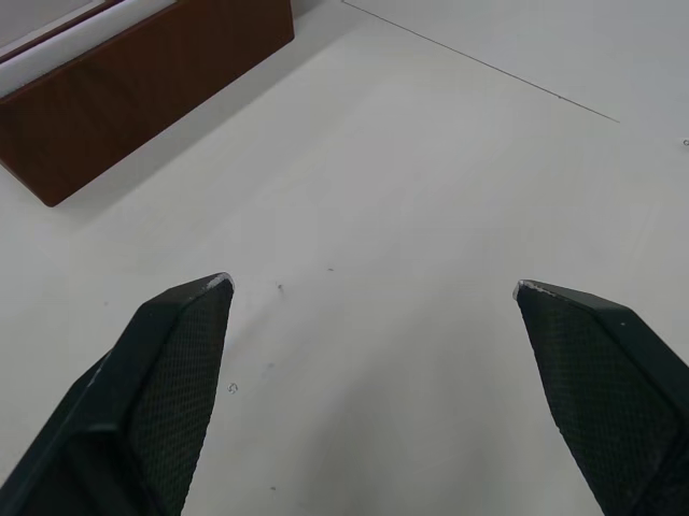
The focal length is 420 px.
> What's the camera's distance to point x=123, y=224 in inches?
7.4
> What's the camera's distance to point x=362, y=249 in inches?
6.9
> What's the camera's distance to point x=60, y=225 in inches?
7.4
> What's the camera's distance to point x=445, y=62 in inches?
9.5
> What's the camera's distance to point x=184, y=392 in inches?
2.8
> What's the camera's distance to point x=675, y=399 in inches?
2.3
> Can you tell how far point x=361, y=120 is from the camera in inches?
8.5
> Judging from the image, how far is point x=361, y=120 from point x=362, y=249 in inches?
3.2
